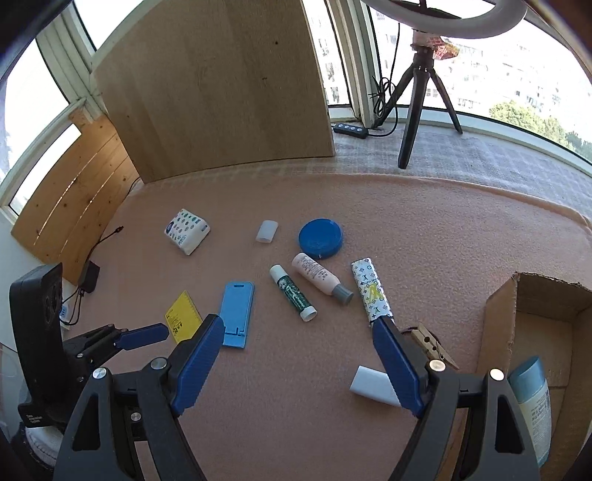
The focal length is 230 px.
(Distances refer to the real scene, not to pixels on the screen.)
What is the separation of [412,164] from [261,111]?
0.840 ft

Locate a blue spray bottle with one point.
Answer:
(533, 403)

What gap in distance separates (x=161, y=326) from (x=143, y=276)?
189mm

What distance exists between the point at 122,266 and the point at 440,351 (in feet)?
1.747

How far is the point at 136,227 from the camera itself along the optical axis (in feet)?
1.393

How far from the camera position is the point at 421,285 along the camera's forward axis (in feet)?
0.679

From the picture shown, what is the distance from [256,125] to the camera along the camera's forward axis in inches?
13.39

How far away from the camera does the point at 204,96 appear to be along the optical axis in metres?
0.309

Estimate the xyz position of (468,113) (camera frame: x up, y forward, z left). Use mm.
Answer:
(302, 304, -360)

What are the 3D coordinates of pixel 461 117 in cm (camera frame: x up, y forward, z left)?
(28.7, 31.1, -33.8)

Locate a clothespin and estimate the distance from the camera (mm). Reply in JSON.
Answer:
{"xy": [431, 342], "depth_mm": 165}

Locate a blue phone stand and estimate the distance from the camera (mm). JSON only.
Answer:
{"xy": [237, 313], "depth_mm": 244}

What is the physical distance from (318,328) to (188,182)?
1.379ft

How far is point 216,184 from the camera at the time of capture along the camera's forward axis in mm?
402

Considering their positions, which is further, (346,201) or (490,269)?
(346,201)

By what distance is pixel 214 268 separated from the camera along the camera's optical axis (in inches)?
11.53

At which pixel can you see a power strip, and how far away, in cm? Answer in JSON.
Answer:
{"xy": [350, 130], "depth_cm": 36.8}

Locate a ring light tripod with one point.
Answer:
(418, 96)

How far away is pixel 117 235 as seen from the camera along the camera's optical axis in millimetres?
445

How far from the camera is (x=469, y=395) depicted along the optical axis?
0.052 meters

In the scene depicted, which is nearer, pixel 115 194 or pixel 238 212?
pixel 238 212

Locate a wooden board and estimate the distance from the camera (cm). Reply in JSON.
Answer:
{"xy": [222, 93], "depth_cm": 30.1}

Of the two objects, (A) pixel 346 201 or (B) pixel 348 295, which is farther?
(A) pixel 346 201
